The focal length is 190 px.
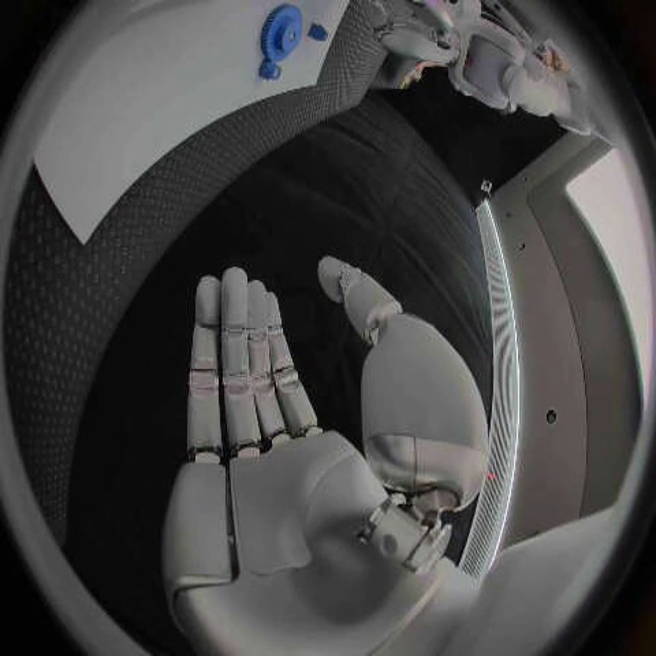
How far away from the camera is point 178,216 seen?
0.570ft

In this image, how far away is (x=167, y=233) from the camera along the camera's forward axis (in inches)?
6.68

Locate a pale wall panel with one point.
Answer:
(581, 328)

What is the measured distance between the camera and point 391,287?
2.875 ft

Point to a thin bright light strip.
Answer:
(500,356)
